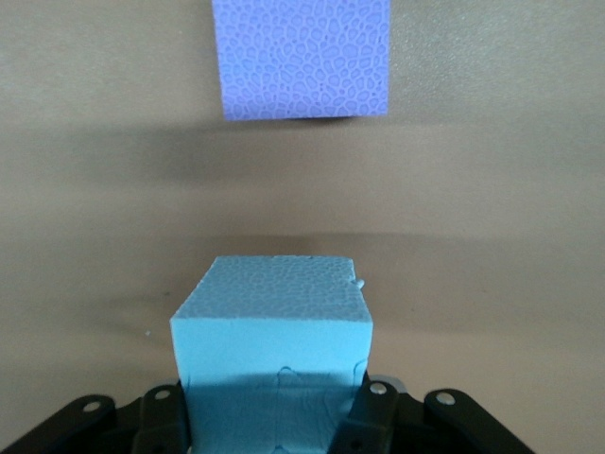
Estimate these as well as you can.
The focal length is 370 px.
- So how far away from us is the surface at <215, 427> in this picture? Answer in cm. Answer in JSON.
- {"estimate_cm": 11.7}
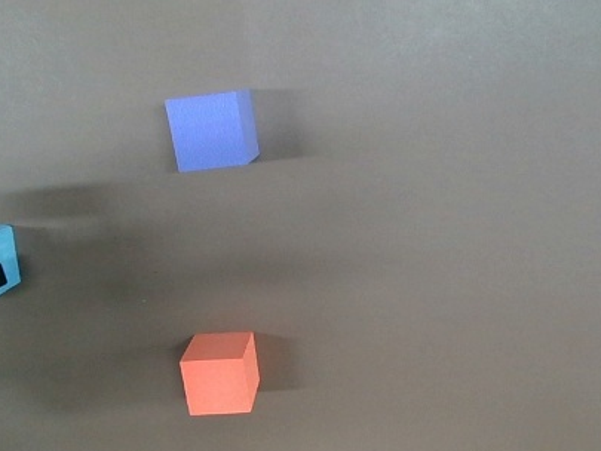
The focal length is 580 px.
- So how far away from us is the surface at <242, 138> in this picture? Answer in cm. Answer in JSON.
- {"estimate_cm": 48.5}
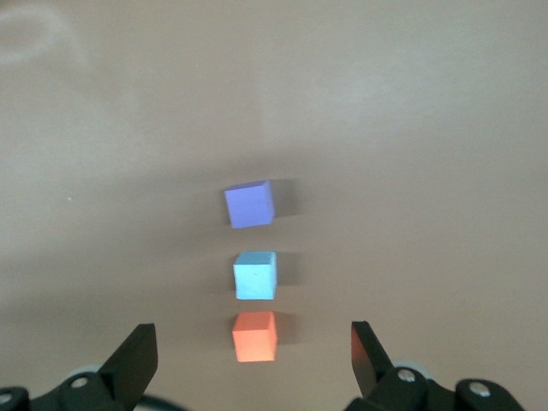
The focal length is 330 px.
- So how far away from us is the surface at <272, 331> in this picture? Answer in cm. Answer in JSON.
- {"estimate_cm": 58.7}
